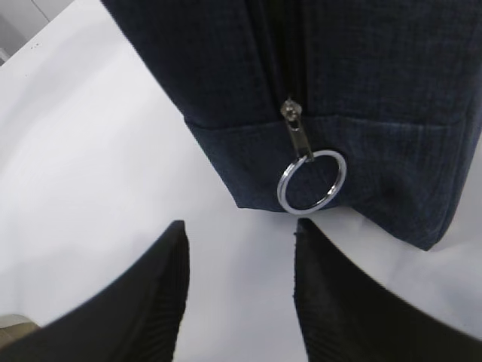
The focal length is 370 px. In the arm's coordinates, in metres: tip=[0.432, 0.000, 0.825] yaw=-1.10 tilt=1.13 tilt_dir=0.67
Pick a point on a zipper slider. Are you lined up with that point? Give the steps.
Zipper slider: at (291, 109)
Where the gripper would land, going straight down: (300, 312)
Error right in the image ≈ 0.027 m (measured in the arm's xy plane; from this camera angle, the point appears left of the landing spot)
Error up in the image ≈ 0.033 m
Image right, in the arm's axes = (cos(yaw), sin(yaw)) = (cos(-1.10), sin(-1.10)) = (0.454, -0.891)
Image up, in the arm's axes = (-sin(yaw), cos(yaw)) = (0.891, 0.454)
Move = error right × image right + error up × image up = 0.027 × (0.454, -0.891) + 0.033 × (0.891, 0.454) = (0.042, -0.009) m
New position = tip + move = (0.432, 0.000) + (0.042, -0.009) = (0.474, -0.009) m
Length of the move = √(0.042² + (-0.009)²) = 0.043 m
Lined up (within 0.02 m)? 0.043 ≥ 0.02, so no
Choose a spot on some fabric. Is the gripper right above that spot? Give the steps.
Fabric: at (387, 72)
Where the gripper would land, going straight down: (300, 312)
Error right in the image ≈ 0.055 m
Error up in the image ≈ 0.027 m
Image right, in the arm's axes = (cos(yaw), sin(yaw)) = (cos(-1.10), sin(-1.10)) = (0.454, -0.891)
Image up, in the arm's axes = (-sin(yaw), cos(yaw)) = (0.891, 0.454)
Move = error right × image right + error up × image up = 0.055 × (0.454, -0.891) + 0.027 × (0.891, 0.454) = (0.049, -0.037) m
New position = tip + move = (0.432, 0.000) + (0.049, -0.037) = (0.481, -0.037) m
Length of the move = √(0.049² + (-0.037)²) = 0.061 m
Lined up (within 0.02 m)? 0.061 ≥ 0.02, so no
